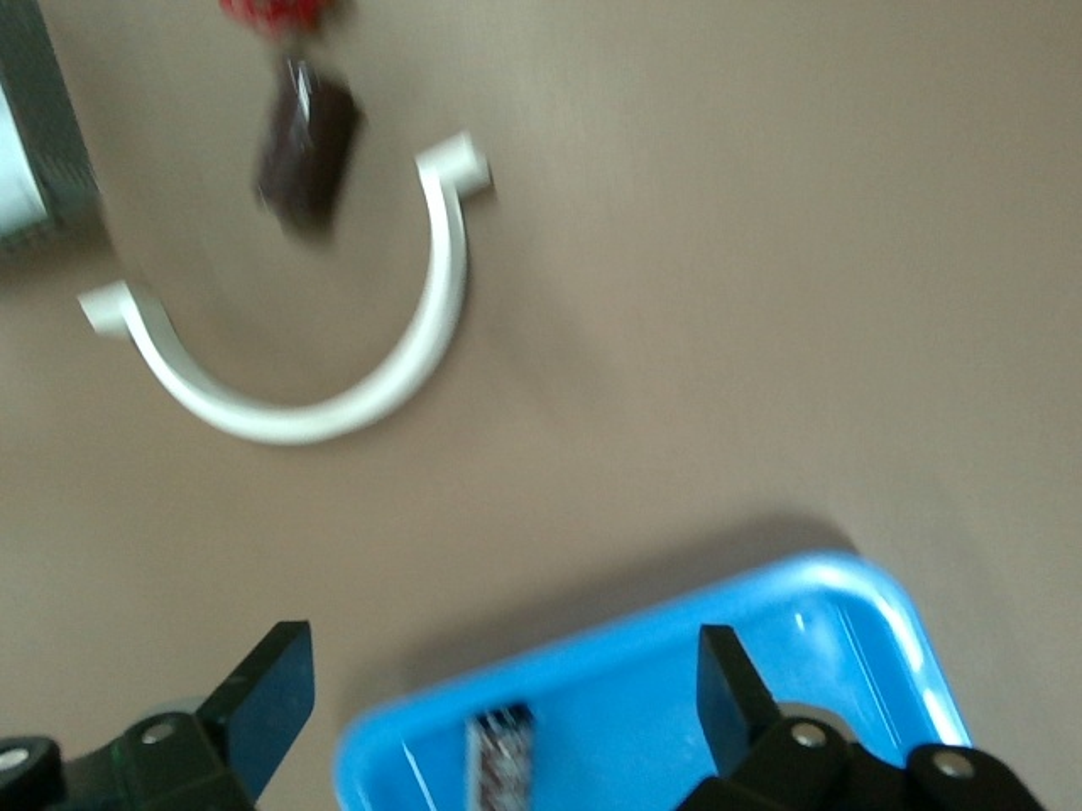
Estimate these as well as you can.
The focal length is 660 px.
<question>Length of the dark brown cylindrical electrolytic capacitor near (313, 117) (longest side)? Answer in centimetres. A rough figure will do.</question>
<answer>7 cm</answer>
<question>distance from camera to the dark brown cylindrical electrolytic capacitor near (313, 117)? Answer in centimetres. A rough figure will do.</question>
<answer>28 cm</answer>
